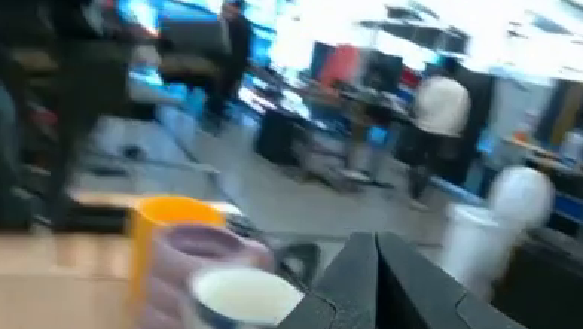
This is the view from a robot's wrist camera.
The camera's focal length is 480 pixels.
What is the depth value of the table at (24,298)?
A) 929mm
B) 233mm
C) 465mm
C
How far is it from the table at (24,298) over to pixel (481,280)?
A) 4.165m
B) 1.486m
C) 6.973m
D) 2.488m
D
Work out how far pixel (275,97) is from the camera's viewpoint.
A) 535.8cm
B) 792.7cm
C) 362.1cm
A
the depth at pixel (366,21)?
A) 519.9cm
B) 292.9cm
A
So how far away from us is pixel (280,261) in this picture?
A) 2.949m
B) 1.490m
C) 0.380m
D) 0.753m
D
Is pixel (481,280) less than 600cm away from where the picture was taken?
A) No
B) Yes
B
